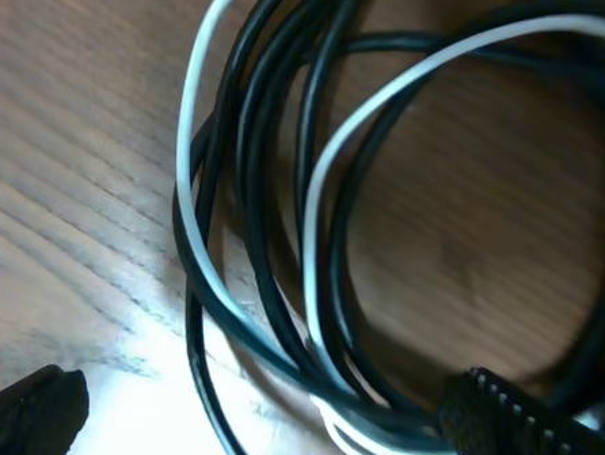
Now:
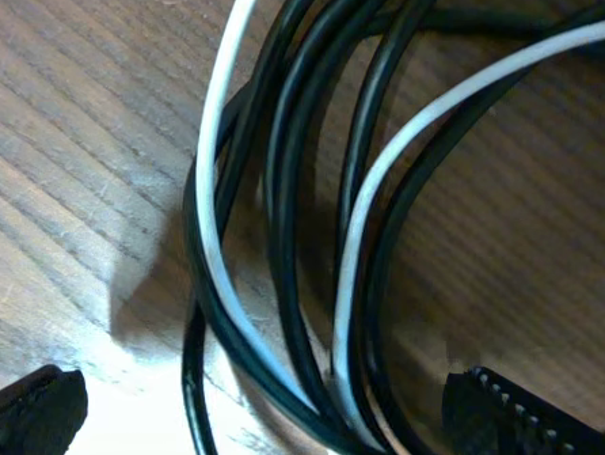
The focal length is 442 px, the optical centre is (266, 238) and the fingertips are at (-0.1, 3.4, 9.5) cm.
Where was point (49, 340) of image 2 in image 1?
[78, 342]
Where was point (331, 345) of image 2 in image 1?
[308, 317]
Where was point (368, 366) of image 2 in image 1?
[340, 330]
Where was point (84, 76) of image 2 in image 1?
[83, 123]
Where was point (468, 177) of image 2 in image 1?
[402, 165]
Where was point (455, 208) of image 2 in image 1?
[395, 192]
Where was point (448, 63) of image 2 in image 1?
[369, 77]
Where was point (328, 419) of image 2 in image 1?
[312, 377]
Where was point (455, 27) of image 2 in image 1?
[372, 48]
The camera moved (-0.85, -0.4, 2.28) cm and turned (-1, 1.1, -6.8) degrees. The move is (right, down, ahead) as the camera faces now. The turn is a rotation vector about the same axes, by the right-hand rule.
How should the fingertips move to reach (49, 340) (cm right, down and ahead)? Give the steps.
Match in image 1: (78, 342)
Lens distortion: small
With the camera's turn undone = (78, 342) rotated by (1, -1.1, 6.8) degrees = (58, 311)
Disparity in y = 311 - 340 = -29 px
Pixels from centre = 311 - 238 = 73 px
Depth = (focal length * move down - pixels from centre * move ahead) / disparity = (442 * (-0.4) - 73 * 2.28) / (-29) = (-176.8 - 166.44) / (-29) = -343.24 / (-29) = 11.8 cm
Right of the camera = (x - centre x) * depth / focal length = (49 - 266) * 11.8 / 442 = -5.8 cm
Down from the camera = (y - centre y) * depth / focal length = (340 - 238) * 11.8 / 442 = 2.7 cm
Offset = (right, down, depth) - fingertips = (-5.8, 2.7, 11.8) - (-0.1, 3.4, 9.5) = (-5.7, -0.7, 2.3) cm
If I closed now, would that point be between the fingertips? no
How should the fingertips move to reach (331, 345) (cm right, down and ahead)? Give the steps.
Match in image 1: (308, 317)
Lens distortion: small
With the camera's turn undone = (308, 317) rotated by (1, -1.1, 6.8) degrees = (290, 313)
Disparity in x = 290 - 331 = -41 px
Pixels from centre = 290 - 266 = 24 px
Depth = (focal length * move right - pixels from centre * move ahead) / disparity = (442 * (-0.85) - 24 * 2.28) / (-41) = (-375.7 - 54.72) / (-41) = -430.42 / (-41) = 10.5 cm
Right of the camera = (x - centre x) * depth / focal length = (331 - 266) * 10.5 / 442 = 1.5 cm
Down from the camera = (y - centre y) * depth / focal length = (345 - 238) * 10.5 / 442 = 2.5 cm
Offset = (right, down, depth) - fingertips = (1.5, 2.5, 10.5) - (-0.1, 3.4, 9.5) = (1.6, -0.9, 1.0) cm
If I closed now, would that point be between the fingertips? maybe
